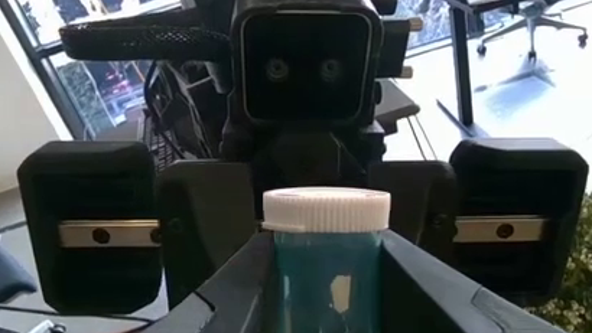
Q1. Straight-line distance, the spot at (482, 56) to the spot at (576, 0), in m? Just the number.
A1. 0.949

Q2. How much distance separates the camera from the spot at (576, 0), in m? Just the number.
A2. 3.584

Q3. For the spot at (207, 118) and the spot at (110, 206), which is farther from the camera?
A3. spot at (207, 118)

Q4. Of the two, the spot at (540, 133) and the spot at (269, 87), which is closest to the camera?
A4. spot at (269, 87)

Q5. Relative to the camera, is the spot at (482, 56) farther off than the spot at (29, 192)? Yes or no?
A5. Yes

